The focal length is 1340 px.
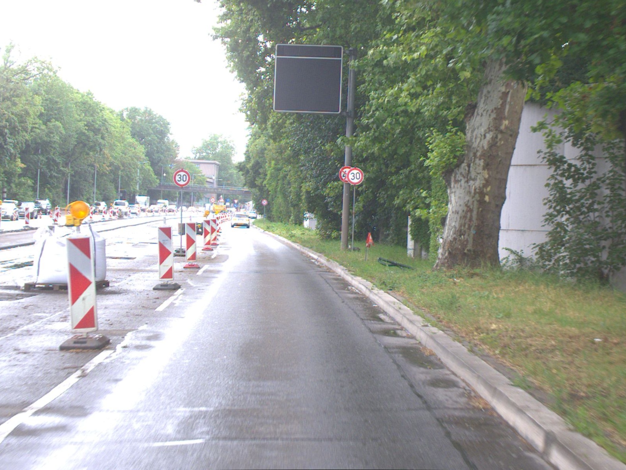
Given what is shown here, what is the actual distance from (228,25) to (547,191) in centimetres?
2630

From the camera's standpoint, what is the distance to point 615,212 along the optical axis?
87.5 feet

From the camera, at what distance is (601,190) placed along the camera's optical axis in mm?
26721

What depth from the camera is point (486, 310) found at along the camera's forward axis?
1800 cm

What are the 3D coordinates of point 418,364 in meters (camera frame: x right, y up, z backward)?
(1.06, -1.29, -13.52)

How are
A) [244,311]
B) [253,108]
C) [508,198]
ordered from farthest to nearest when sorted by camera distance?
1. [253,108]
2. [508,198]
3. [244,311]

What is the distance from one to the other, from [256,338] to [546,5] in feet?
18.9

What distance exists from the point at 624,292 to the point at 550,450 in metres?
14.9

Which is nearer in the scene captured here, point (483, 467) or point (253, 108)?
point (483, 467)

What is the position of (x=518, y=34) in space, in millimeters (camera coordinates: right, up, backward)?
(1931, 1872, -12601)

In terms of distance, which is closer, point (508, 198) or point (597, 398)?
point (597, 398)

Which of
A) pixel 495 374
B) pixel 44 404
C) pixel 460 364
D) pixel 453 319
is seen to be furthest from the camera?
pixel 453 319

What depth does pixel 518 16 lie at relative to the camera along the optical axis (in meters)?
12.3

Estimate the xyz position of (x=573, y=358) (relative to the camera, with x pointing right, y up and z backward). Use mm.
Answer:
(2394, -1122, -12309)

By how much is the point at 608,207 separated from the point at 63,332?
517 inches

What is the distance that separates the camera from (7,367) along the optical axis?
1303 cm

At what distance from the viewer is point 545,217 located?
3087cm

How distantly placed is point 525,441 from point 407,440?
2.61 ft

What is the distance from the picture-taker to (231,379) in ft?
39.1

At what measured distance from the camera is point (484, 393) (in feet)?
37.2

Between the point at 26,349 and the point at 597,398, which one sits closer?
the point at 597,398

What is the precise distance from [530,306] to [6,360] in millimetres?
8120

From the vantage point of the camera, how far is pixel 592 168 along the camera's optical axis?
26.8 m
